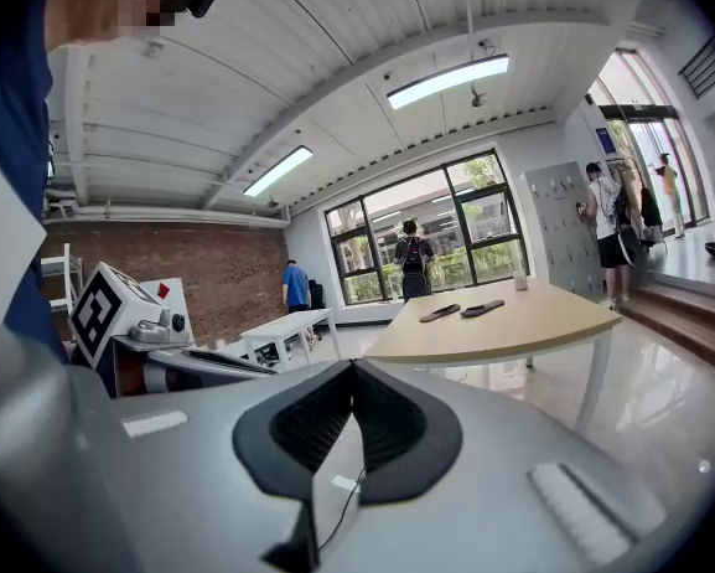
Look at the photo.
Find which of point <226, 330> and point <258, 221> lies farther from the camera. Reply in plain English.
It's point <258, 221>.
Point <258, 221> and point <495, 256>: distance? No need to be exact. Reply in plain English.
Approximately 14 feet.
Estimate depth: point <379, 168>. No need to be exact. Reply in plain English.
About 9 feet.
